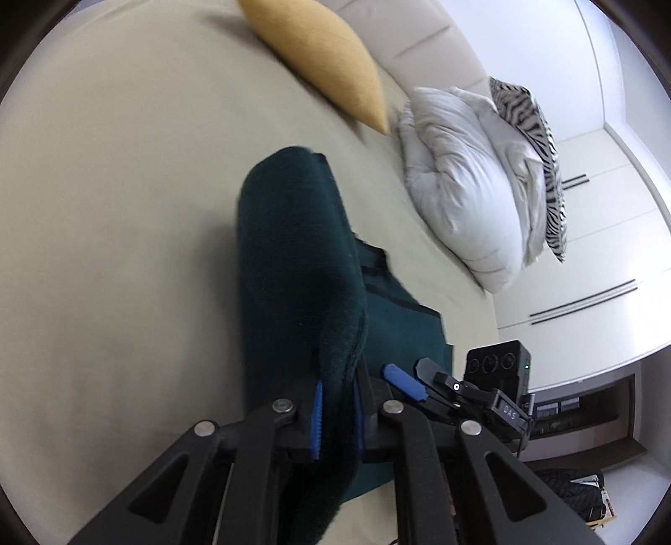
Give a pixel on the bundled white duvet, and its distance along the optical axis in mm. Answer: (457, 176), 457 mm
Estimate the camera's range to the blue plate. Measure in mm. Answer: I don't see any blue plate in this image.
